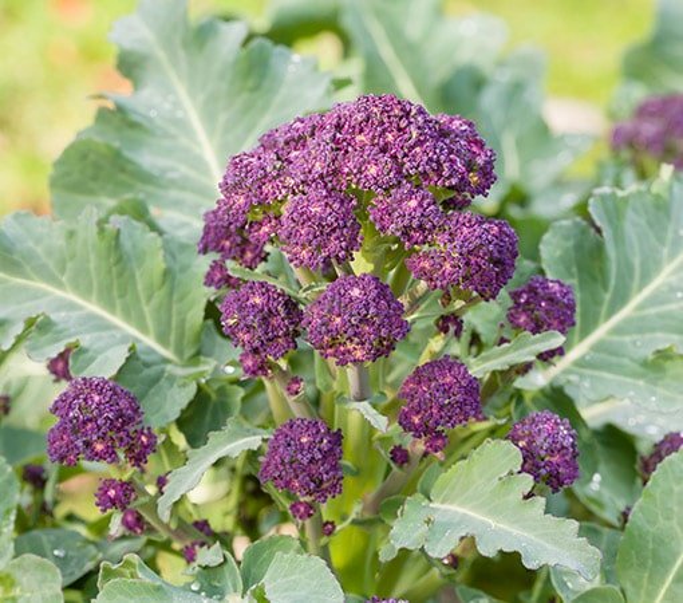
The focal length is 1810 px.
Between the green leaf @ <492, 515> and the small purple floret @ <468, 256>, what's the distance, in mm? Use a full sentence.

The vector from the green leaf @ <492, 515> to the small purple floret @ <468, 256> has a length of 91 millimetres.

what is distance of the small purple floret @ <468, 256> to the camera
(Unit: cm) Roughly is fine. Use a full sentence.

The small purple floret @ <468, 256> has a depth from the camera of 63 centimetres.

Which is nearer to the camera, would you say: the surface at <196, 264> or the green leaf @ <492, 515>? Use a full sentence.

Comparing the surface at <196, 264> and the green leaf @ <492, 515>, the smaller distance from the camera belongs to the green leaf @ <492, 515>.

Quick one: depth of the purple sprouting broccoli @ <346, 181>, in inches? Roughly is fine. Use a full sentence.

From the viewpoint of this photo, the purple sprouting broccoli @ <346, 181> is 25 inches away.

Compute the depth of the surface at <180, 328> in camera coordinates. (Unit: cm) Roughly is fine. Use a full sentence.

The surface at <180, 328> lies at roughly 77 centimetres from the camera.

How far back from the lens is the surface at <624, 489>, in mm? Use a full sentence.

From the lens, the surface at <624, 489> is about 800 millimetres away.

